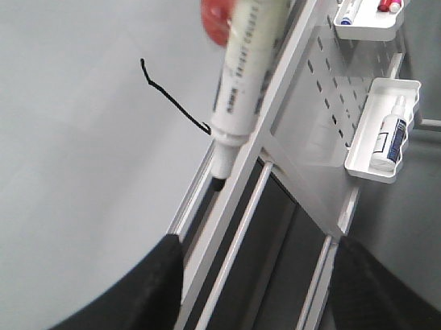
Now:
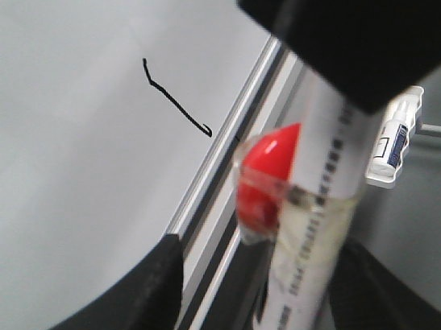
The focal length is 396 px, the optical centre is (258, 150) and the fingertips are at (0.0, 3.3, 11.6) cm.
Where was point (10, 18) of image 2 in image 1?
[13, 25]
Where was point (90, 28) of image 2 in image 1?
[89, 33]
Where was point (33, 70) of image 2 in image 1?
[36, 76]
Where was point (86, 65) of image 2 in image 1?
[87, 69]
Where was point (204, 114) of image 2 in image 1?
[203, 112]
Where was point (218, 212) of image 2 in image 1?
[217, 216]
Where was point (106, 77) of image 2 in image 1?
[107, 79]
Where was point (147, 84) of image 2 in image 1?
[145, 84]
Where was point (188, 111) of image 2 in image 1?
[187, 110]
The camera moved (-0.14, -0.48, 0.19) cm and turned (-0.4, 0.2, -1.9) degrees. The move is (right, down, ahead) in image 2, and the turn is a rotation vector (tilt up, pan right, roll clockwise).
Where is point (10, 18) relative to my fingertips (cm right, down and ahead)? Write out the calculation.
In image 1: (13, 25)
Lens distortion: small
Corrected for the turn = (13, 25) rotated by (0.4, -0.2, 1.9) degrees = (15, 14)
Shift in x = 15 - 10 = 5 px, too small to triangulate
Depth ≈ 20.3 cm
Right of the camera ≈ -12.5 cm
Down from the camera ≈ -6.7 cm
From the fingertips = (right, down, depth) - fingertips = (-12.5, -6.7, 20.3) - (0.0, 3.3, 11.6) = (-12.5, -10.0, 8.7) cm
Between the fingers? no
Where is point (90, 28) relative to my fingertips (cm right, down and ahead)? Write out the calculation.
In image 1: (89, 33)
Lens distortion: small
Corrected for the turn = (89, 33) rotated by (0.4, -0.2, 1.9) degrees = (91, 24)
Shift in y = 24 - 28 = -4 px, too small to triangulate
Depth ≈ 23.9 cm
Right of the camera ≈ -10.0 cm
Down from the camera ≈ -7.3 cm
From the fingertips = (right, down, depth) - fingertips = (-10.0, -7.3, 23.9) - (0.0, 3.3, 11.6) = (-10.0, -10.6, 12.3) cm
Between the fingers? no
